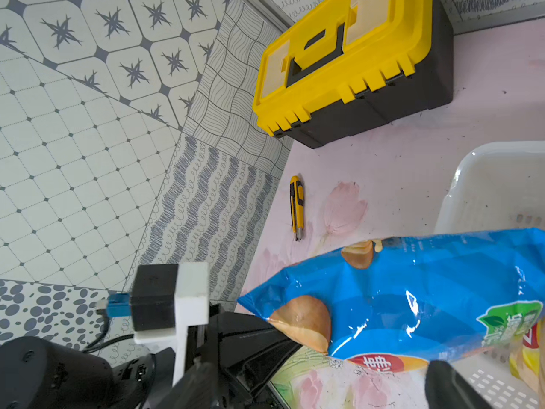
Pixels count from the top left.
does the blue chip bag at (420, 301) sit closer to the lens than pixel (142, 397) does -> Yes.
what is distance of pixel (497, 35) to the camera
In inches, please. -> 16.0 in.
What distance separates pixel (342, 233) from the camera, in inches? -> 21.8 in.
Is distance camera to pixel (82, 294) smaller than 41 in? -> Yes.
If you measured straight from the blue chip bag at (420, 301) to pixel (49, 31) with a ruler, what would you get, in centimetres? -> 67.8 cm.
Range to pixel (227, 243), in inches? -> 31.2 in.
